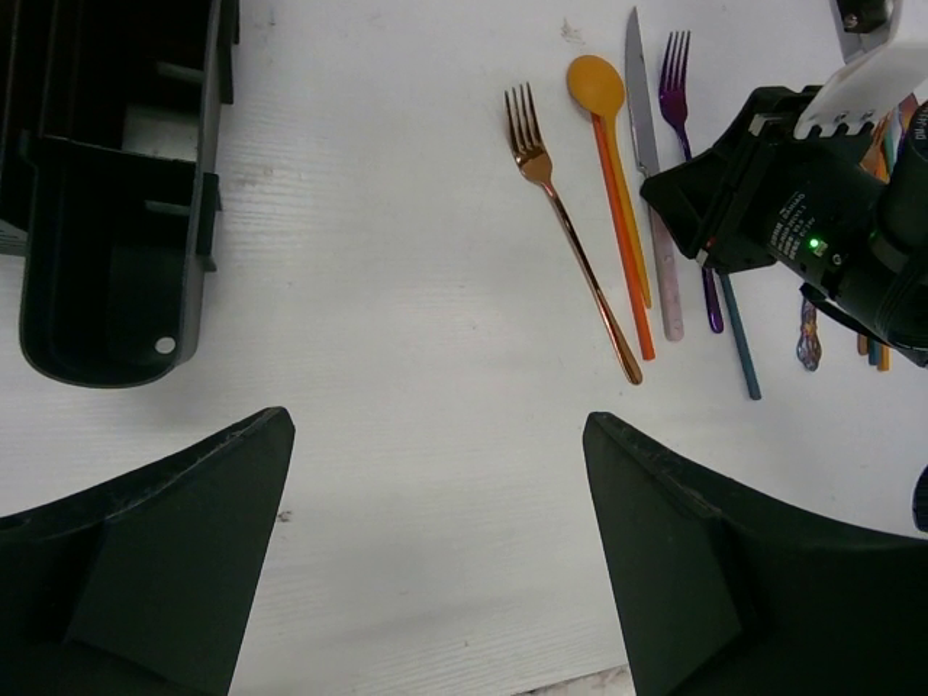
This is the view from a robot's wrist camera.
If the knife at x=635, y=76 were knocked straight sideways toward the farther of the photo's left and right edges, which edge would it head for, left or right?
left

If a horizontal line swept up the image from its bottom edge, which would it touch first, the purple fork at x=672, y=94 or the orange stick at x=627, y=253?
the orange stick

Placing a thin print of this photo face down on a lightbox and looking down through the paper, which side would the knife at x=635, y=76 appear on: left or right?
left

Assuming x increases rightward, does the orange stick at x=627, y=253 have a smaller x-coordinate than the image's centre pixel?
no

